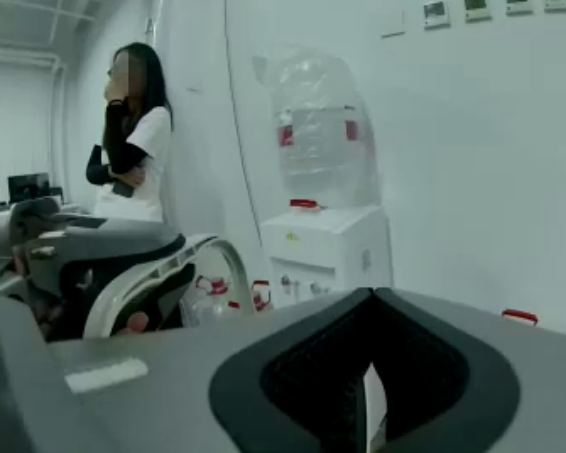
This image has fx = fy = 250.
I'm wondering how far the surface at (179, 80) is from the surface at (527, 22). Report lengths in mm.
Looks like 1400 mm.
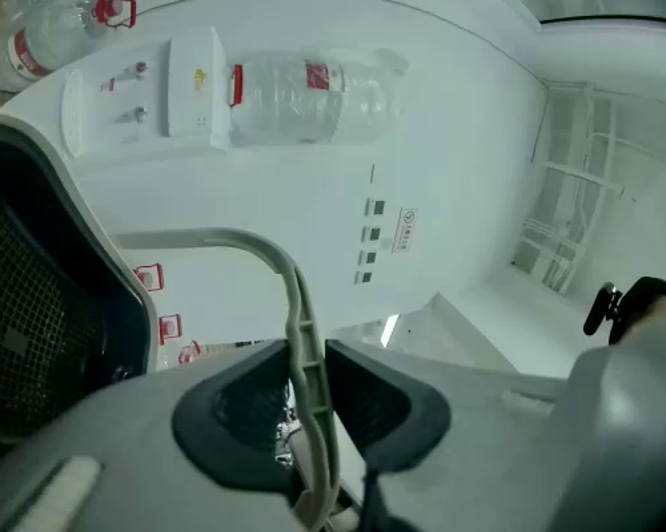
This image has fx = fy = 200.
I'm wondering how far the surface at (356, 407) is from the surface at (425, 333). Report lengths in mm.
Looks like 1960 mm.
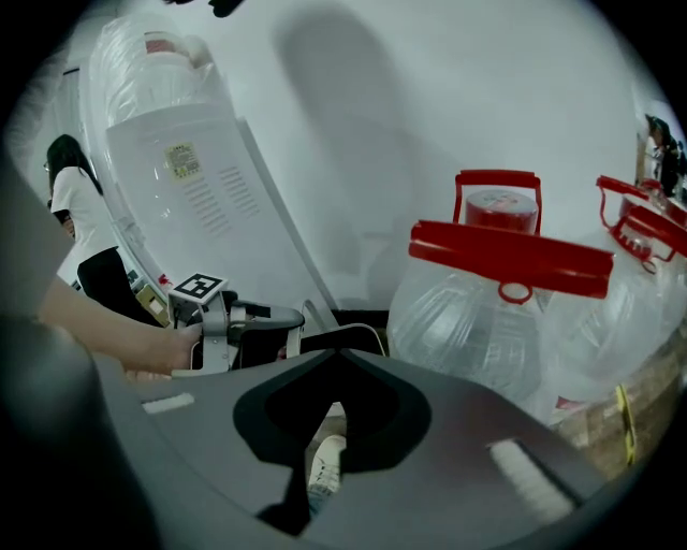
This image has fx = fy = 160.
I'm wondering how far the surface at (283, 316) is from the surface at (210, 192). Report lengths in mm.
Looks like 260 mm.
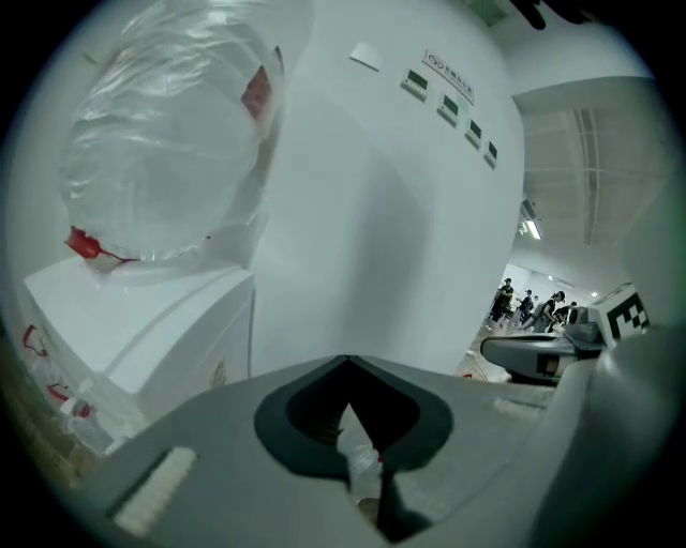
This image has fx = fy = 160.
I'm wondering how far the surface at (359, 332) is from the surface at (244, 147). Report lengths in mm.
Looks like 450 mm.
